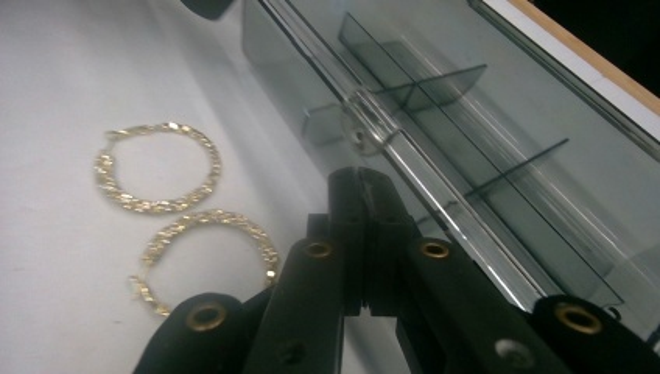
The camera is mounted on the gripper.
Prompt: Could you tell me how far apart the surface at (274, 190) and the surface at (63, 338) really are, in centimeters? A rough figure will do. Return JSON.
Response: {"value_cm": 8}

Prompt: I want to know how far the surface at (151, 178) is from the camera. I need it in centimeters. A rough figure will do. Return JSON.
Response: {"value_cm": 13}

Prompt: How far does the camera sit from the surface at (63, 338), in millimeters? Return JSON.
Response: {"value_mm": 95}

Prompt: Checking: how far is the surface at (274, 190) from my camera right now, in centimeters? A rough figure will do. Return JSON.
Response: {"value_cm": 14}

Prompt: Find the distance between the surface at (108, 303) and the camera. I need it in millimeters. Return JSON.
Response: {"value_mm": 103}

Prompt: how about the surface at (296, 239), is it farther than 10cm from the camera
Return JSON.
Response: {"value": true}

